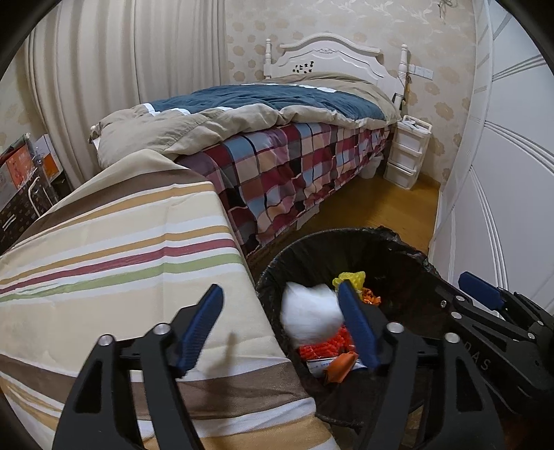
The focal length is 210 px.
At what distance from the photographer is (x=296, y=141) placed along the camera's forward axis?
23.90 inches

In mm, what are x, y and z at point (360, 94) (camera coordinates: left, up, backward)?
(-581, 976, -1184)

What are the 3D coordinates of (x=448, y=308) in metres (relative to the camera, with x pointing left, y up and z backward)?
(-0.228, -0.102, -0.204)

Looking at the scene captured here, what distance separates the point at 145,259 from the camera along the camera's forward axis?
0.565 feet

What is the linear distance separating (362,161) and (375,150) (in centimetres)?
25.2

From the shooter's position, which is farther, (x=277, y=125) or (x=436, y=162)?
(x=436, y=162)

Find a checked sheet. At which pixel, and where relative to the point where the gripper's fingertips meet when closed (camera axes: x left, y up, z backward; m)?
[294, 166], offset (-0.052, 0.244, -0.516)

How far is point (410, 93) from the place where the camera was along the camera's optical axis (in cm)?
127.9

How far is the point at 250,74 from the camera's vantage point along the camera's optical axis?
2033 mm

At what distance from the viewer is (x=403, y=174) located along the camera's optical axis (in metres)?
1.449

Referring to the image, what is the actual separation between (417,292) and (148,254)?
0.357 metres

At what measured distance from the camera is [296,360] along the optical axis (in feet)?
0.717

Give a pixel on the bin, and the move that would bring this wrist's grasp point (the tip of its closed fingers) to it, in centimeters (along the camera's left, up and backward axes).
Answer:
(346, 233), offset (-10.3, 3.3, -17.9)

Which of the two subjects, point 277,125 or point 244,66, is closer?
point 277,125

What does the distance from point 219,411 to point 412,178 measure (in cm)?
183.3

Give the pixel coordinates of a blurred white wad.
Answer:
(308, 312)

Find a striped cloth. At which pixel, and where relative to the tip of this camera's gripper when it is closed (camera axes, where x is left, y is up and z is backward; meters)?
(121,249), offset (0.165, 0.017, -0.049)

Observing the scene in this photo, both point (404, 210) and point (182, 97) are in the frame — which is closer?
point (182, 97)

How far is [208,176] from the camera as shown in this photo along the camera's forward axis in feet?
1.370

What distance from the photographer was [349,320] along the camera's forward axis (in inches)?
3.84

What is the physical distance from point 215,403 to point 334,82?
72.05 inches
